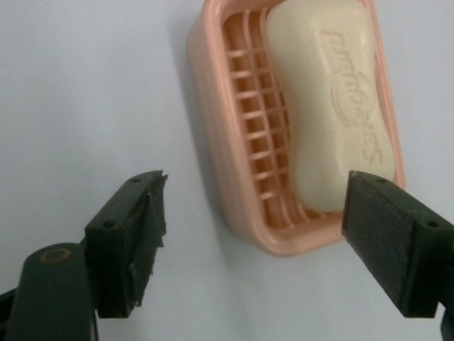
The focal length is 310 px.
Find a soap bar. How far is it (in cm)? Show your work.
Position in the image: (319, 39)
Edge pixels: (287, 110), (376, 95)
Size in pixels = √((376 − 287)² + (110 − 95)²) = 90 px
True size ≈ 3.8 cm
Depth = focal length × true size ÷ size in pixels = 310 × 3.8 ÷ 90 = 13.1 cm
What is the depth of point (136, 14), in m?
0.143
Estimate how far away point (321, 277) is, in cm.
17.8
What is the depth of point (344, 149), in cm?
12.7
